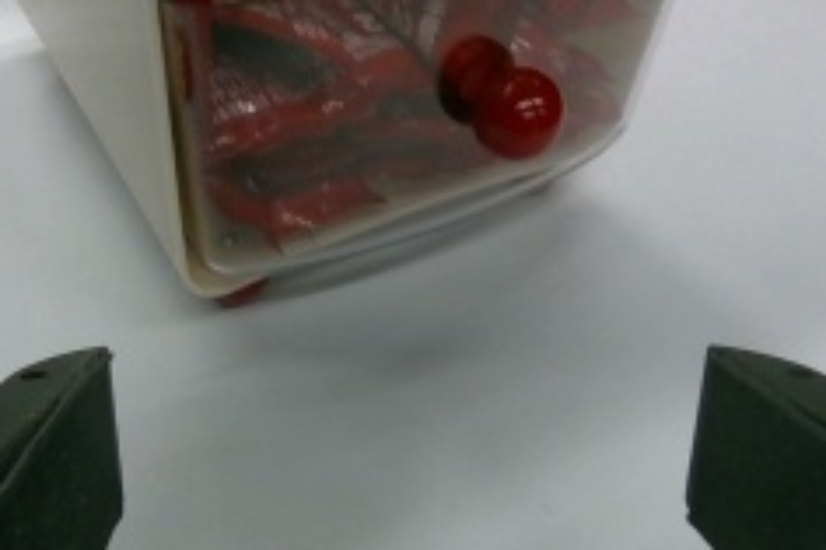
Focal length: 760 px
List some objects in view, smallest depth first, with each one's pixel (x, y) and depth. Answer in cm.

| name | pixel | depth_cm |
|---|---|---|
| red snack packet | [264, 92] | 13.8 |
| red snack packet | [302, 187] | 15.5 |
| red snack packet | [411, 145] | 16.1 |

